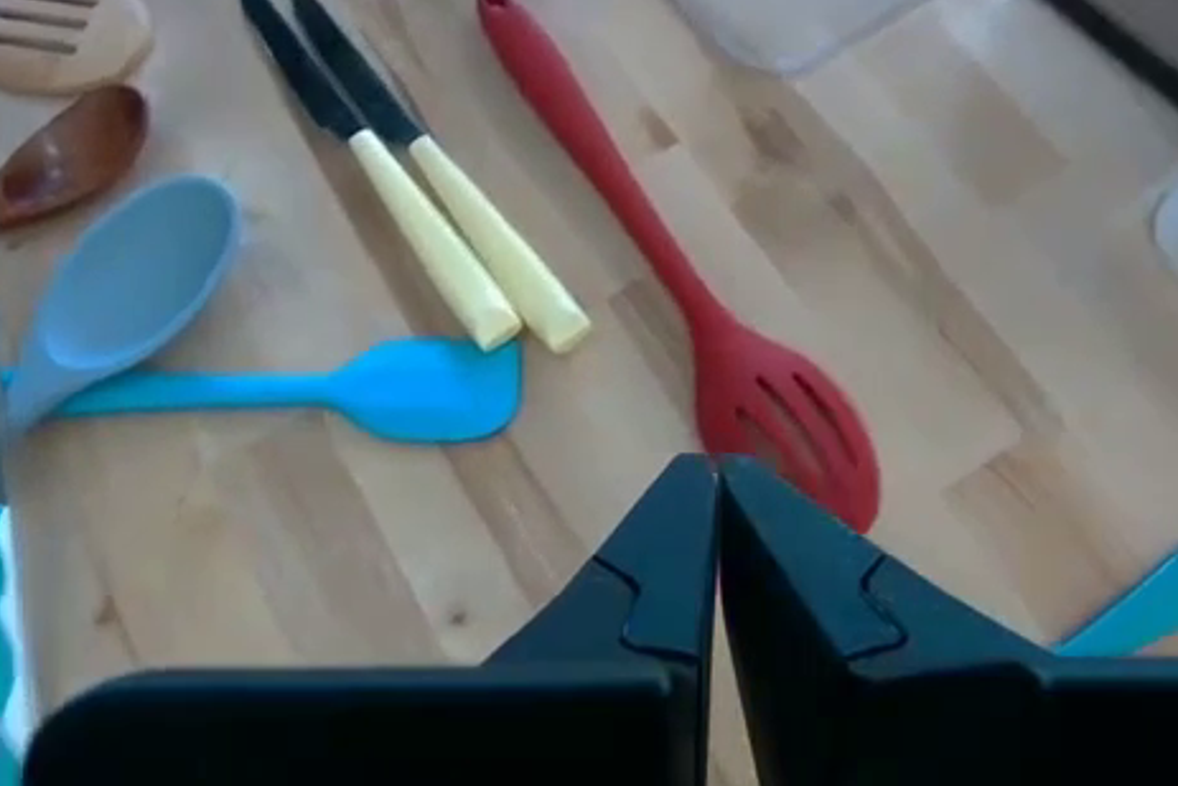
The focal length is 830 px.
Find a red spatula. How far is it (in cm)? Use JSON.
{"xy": [774, 410], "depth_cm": 29.2}
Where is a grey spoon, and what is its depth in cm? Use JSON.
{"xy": [141, 270], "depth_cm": 29.9}
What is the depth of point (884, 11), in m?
0.367
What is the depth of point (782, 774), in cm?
7.8
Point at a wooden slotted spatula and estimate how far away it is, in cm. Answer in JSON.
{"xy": [47, 34], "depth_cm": 35.1}
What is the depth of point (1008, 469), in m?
0.298
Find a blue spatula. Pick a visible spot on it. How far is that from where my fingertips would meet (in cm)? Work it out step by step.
Where the fingertips would meet: pixel (732, 496), depth ≈ 10.9 cm
Blue spatula: pixel (431, 390), depth ≈ 30.0 cm
Forward = object depth - fingertip depth = 30.0 - 10.9 = 19.1 cm
Right of the fingertips ≈ -9.0 cm
Down from the fingertips ≈ -0.6 cm
Distance = √(forward² + right² + down²) = √(19.1² + (-9.0)² + (-0.6)²) = 21.1 cm
